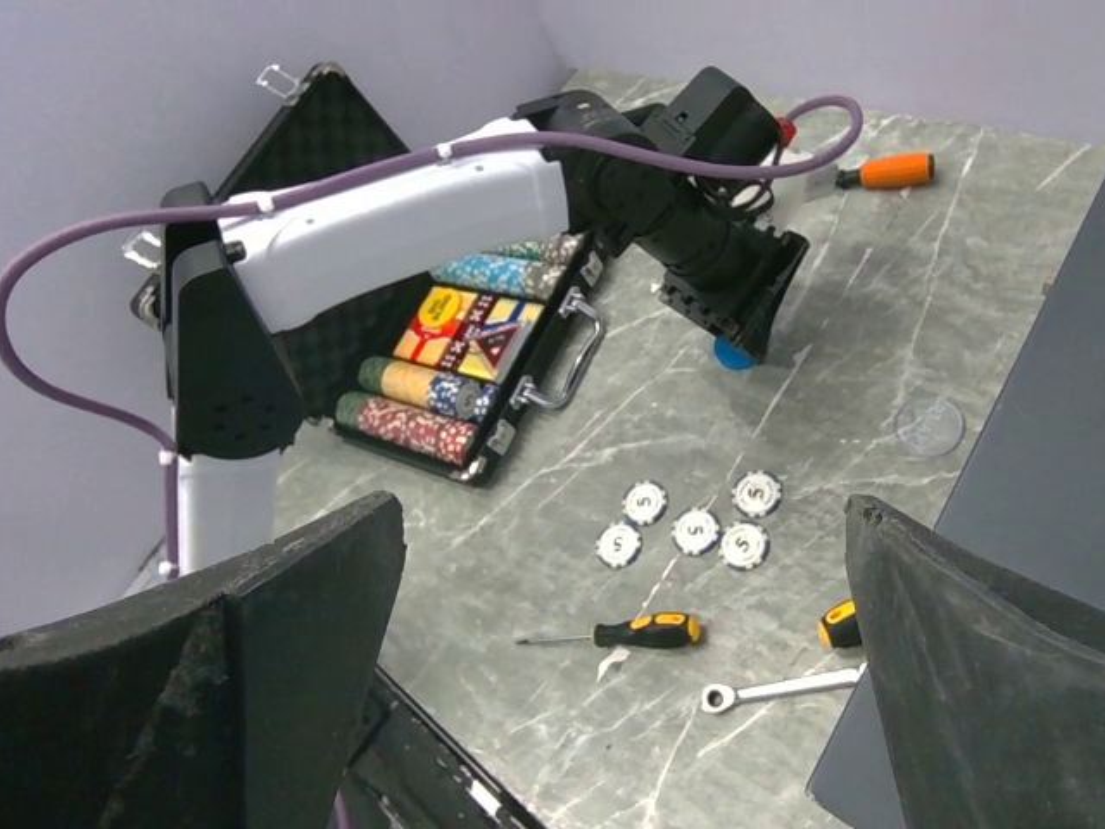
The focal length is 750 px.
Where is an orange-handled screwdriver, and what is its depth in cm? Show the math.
Location: (896, 171)
Opposite edges: (835, 179), (933, 167)
Apparent size = sqrt((933 - 835)**2 + (179 - 167)**2) = 99 px
Actual size ~ 8.9 cm
Depth = focal length * actual size / apparent size = 750 * 8.9 / 99 = 67.4 cm
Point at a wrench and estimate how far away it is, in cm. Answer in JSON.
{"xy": [724, 698], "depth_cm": 52.8}
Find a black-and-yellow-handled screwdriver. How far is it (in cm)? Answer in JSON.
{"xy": [663, 631], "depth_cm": 54.9}
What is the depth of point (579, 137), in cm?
42.5
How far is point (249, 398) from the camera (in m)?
0.407
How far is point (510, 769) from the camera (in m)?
0.565
